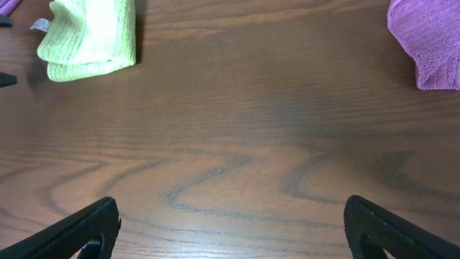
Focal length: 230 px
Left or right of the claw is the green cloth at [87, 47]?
left
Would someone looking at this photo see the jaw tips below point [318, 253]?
no
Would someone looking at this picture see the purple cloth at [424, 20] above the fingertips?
yes
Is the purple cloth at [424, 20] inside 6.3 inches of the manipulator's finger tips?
no
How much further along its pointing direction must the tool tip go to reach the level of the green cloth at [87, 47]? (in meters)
0.286 meters
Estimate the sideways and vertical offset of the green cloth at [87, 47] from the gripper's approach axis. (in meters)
0.209 meters left and 0.038 meters up
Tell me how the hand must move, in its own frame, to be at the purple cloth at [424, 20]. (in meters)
0.207 meters right, 0.074 meters up and 0.200 meters forward
